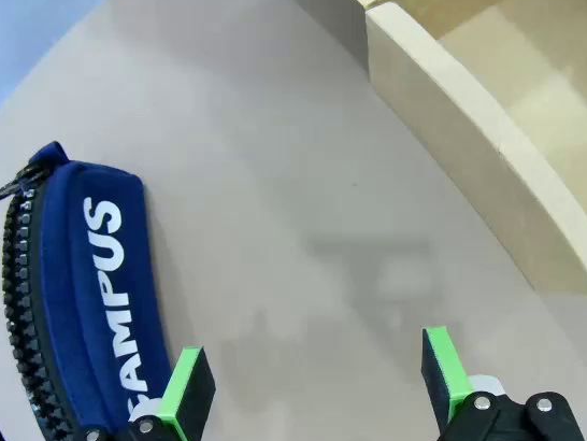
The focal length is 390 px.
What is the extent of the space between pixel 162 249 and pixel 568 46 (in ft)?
1.162

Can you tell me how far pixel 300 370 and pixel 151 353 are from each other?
0.102m

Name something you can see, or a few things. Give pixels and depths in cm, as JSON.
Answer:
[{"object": "navy zip pouch", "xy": [83, 295], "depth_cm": 19.9}]

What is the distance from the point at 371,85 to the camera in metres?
0.262

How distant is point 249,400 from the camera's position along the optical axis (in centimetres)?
24.4

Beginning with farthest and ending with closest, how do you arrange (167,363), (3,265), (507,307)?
1. (167,363)
2. (507,307)
3. (3,265)

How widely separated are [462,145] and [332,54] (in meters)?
0.127

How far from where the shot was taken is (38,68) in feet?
1.091

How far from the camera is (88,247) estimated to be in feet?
0.705

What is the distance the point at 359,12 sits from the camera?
271 millimetres

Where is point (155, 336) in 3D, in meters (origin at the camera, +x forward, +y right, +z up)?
(0.253, -0.097, -0.080)

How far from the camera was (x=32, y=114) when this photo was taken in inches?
12.69

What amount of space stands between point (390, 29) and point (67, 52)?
32.6cm

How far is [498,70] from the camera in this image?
245 mm

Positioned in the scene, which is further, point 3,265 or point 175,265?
point 175,265

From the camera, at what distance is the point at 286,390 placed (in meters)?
0.241

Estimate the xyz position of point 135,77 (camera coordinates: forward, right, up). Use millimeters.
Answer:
(300, -135, 122)

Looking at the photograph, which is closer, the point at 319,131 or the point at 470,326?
the point at 470,326
